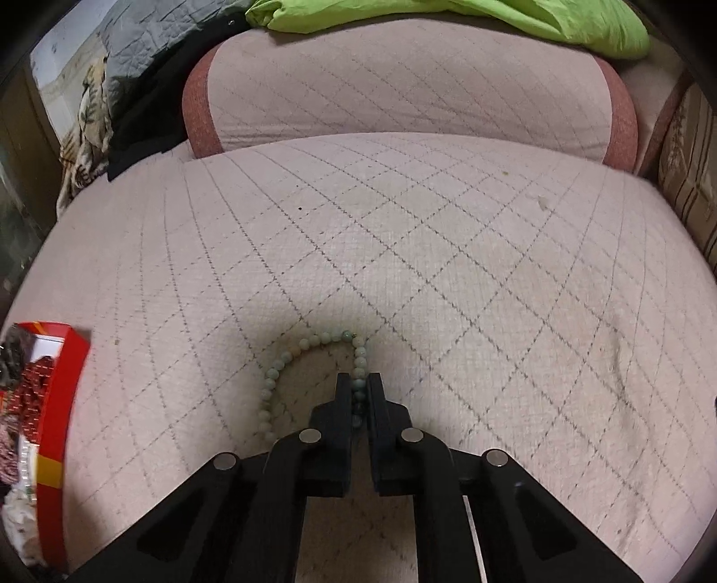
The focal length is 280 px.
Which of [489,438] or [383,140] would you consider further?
[383,140]

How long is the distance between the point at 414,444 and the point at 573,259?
174 millimetres

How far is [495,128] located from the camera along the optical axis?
0.905 ft

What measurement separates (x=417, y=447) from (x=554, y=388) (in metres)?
0.092

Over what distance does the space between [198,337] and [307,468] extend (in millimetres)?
120

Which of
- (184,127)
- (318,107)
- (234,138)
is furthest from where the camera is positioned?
(184,127)

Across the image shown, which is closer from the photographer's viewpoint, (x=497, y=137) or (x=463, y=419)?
(x=463, y=419)

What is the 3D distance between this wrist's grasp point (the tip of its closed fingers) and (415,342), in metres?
0.036

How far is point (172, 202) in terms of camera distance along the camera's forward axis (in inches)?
10.25

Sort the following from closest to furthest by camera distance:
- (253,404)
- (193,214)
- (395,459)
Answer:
(395,459)
(253,404)
(193,214)

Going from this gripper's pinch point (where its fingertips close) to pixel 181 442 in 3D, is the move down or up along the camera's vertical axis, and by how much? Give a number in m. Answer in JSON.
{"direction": "down", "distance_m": 0.036}

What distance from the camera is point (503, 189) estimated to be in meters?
0.198

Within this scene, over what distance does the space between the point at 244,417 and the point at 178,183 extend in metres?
0.346

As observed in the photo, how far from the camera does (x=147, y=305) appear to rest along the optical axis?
17.1cm

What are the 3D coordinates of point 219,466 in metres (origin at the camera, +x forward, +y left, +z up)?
(0.061, 0.038, -0.044)

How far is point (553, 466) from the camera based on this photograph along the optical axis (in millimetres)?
89

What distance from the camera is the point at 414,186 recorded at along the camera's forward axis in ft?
0.676

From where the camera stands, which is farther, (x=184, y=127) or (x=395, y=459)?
(x=184, y=127)

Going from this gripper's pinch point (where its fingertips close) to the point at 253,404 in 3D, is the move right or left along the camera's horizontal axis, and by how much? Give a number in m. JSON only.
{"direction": "left", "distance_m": 0.052}

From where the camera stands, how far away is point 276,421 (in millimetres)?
121

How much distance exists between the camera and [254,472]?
0.216 ft

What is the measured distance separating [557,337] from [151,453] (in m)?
0.241

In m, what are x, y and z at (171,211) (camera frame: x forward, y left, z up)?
(0.246, 0.205, 0.110)

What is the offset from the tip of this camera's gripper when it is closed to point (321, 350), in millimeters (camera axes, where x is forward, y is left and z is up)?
(11, 18, 16)

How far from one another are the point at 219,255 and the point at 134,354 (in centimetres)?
9.9

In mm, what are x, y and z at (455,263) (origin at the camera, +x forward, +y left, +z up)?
(158, -62, 28)

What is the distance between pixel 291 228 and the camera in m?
0.192
